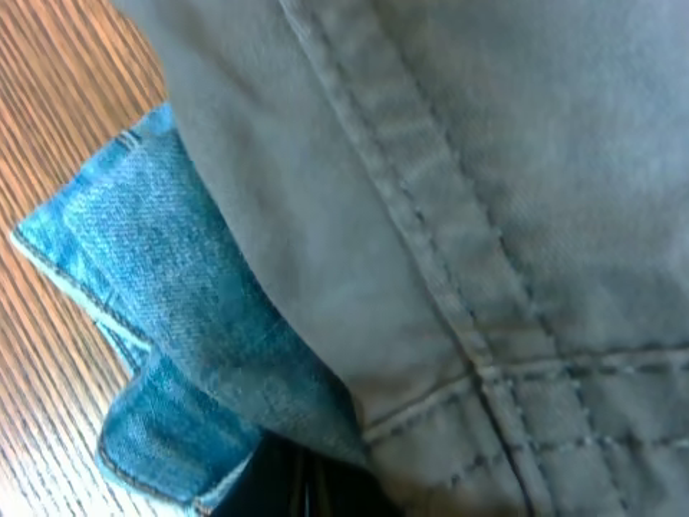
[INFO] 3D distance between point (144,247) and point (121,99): 80 mm
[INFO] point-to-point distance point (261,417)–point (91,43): 125 mm
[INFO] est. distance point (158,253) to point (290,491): 43 mm
